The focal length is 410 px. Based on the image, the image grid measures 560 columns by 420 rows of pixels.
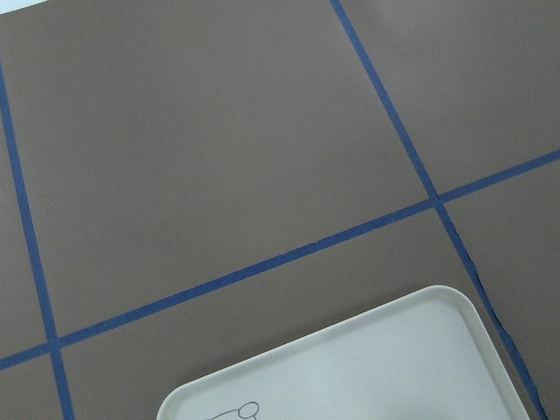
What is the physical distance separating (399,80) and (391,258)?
20.3 cm

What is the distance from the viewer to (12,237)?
41.2cm

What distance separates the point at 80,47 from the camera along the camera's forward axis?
1.555ft

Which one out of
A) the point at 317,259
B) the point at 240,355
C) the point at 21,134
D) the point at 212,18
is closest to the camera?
the point at 240,355

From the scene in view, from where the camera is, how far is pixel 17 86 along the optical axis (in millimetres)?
461

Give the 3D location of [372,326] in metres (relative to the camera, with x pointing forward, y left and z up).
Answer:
(0.383, -0.086, -0.108)

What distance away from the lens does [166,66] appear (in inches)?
18.34

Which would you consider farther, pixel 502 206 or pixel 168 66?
pixel 168 66

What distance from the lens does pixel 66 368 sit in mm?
377

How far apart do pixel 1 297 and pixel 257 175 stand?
27.9 cm

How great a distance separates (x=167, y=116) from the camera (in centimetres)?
44.8

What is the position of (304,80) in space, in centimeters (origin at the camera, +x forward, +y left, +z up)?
(45.9, -2.8, 14.9)

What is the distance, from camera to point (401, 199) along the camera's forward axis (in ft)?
1.376

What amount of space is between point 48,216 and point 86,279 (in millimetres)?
80

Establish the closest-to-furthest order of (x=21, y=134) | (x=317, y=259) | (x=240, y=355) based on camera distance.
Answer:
(x=240, y=355) < (x=317, y=259) < (x=21, y=134)

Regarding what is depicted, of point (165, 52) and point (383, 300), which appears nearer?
point (383, 300)

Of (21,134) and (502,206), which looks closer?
(502,206)

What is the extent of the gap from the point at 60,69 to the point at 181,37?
0.469 feet

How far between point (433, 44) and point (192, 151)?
30.3 centimetres

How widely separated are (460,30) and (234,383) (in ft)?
1.510

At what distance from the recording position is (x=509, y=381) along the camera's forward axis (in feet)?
1.191

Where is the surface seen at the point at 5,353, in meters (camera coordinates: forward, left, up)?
(0.381, 0.259, -0.133)

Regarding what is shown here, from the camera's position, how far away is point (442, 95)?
45.2cm
